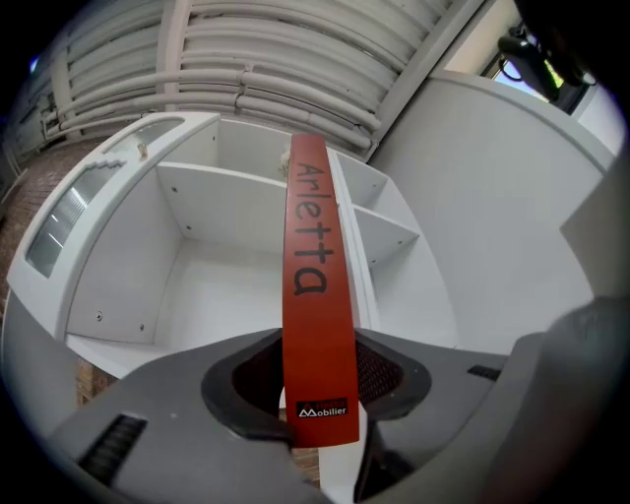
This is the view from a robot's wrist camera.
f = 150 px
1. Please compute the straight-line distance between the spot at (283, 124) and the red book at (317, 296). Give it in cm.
~125.2 cm
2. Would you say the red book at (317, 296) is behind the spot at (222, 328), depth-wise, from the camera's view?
no
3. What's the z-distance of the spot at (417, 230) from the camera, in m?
Somewhere near 0.422 m.
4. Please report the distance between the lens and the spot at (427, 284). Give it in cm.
Looks like 36.4 cm.
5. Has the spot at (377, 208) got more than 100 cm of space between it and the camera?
no
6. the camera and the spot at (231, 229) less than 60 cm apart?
yes
